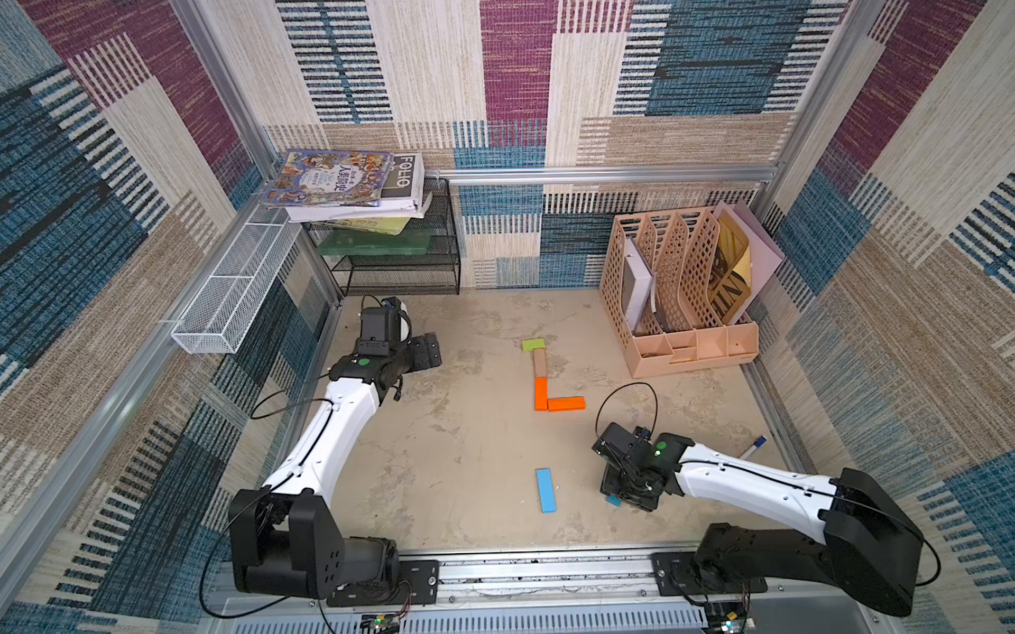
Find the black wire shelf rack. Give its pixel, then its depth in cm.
(358, 276), 121.0 cm
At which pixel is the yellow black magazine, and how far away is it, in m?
(730, 282), 0.996 m
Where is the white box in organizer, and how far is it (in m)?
(636, 278), 0.959 m
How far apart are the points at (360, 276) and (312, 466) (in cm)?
85.6
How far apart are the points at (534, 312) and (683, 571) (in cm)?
71.3
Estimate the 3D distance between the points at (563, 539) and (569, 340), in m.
0.51
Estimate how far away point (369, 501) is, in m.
0.85
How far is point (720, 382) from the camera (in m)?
1.03
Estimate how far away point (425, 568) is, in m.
0.76
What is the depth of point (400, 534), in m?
0.81
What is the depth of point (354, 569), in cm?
56.1
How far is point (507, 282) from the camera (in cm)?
125.0
